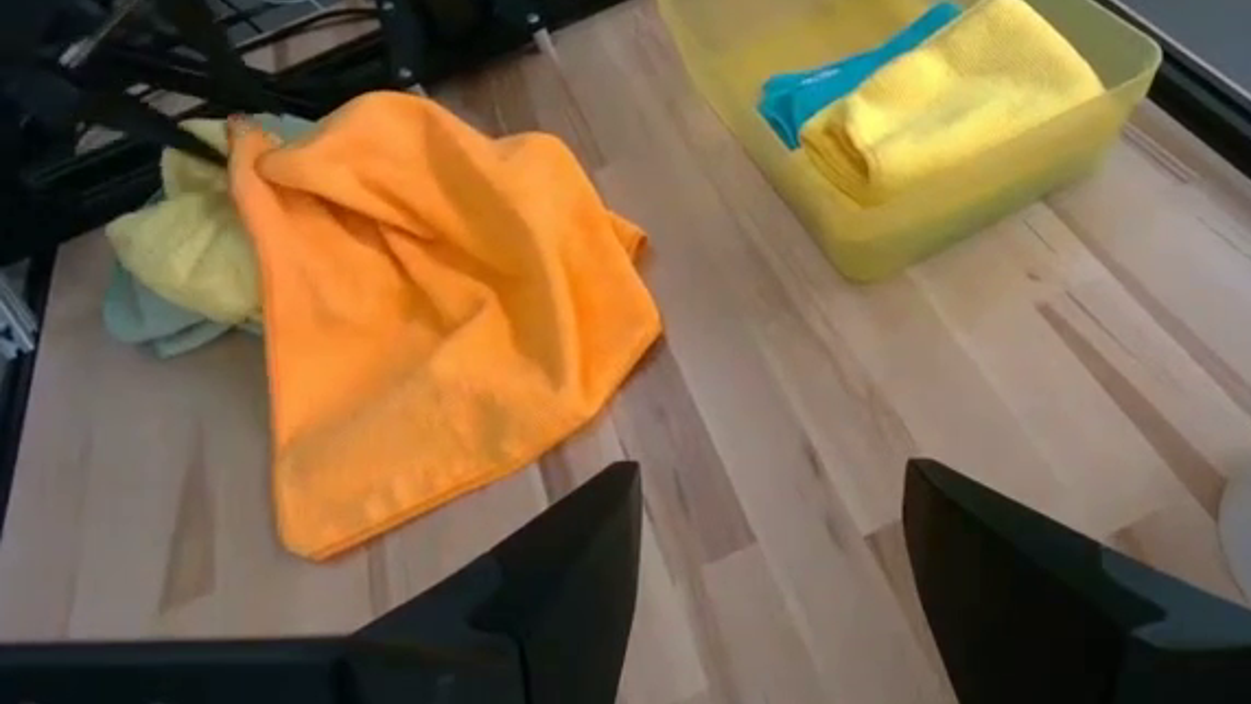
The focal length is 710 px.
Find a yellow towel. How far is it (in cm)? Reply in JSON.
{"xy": [998, 73], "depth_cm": 37.9}
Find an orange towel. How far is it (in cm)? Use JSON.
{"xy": [464, 322], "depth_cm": 40.5}
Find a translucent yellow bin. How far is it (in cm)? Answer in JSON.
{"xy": [760, 25], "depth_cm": 51.8}
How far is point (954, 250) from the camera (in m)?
0.388
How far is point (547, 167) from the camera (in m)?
0.426
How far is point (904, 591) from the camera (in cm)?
30.5
